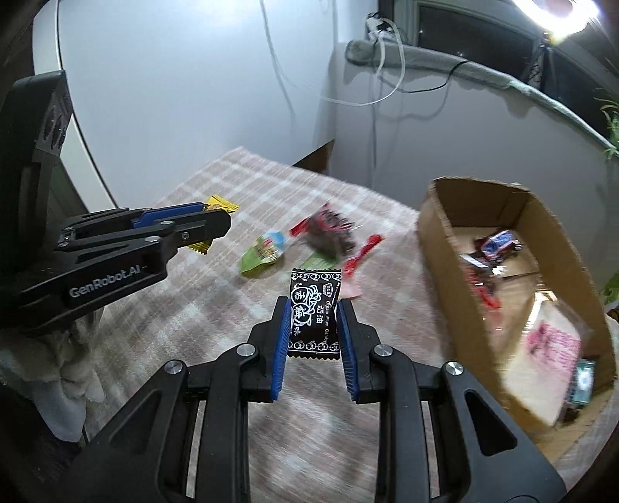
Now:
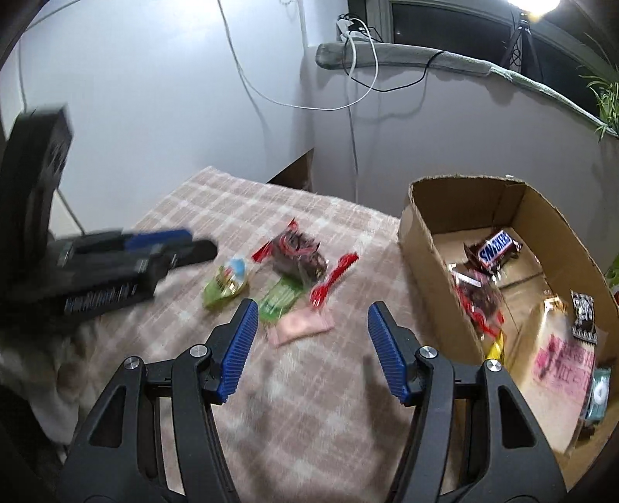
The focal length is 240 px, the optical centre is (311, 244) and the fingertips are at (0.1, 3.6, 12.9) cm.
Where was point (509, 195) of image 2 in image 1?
[514, 201]
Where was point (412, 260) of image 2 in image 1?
[429, 247]
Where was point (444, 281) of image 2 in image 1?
[457, 267]
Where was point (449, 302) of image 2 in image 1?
[460, 285]
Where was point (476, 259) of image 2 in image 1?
[481, 251]
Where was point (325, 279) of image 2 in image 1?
[356, 254]
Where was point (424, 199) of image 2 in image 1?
[442, 196]
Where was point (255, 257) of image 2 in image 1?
[292, 231]
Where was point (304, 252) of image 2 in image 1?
[340, 229]
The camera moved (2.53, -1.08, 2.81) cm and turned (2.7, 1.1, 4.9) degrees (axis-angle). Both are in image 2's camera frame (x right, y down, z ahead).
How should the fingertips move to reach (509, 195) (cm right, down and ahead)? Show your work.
Match in image 1: (514, 201)
Lens distortion: too large to triangulate
Depth by eye ~ 18.5 cm
Right of the camera ~ 21.2 cm
Down from the camera ~ -5.2 cm
From the fingertips = (right, down, depth) - fingertips = (21.2, -5.2, 18.5) - (0.1, 3.6, 12.9) = (21.1, -8.8, 5.6) cm
Would the fingertips close on that exact spot? no
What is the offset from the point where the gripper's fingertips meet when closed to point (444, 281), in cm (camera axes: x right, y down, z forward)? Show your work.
Match in image 1: (457, 267)
Lens distortion: too large to triangulate
Depth by eye ~ 11.5 cm
Right of the camera ~ 7.3 cm
Down from the camera ~ 2.0 cm
From the fingertips = (right, down, depth) - fingertips = (7.3, 2.0, 11.5) - (0.1, 3.6, 12.9) = (7.2, -1.6, -1.4) cm
Would the fingertips close on that exact spot? no
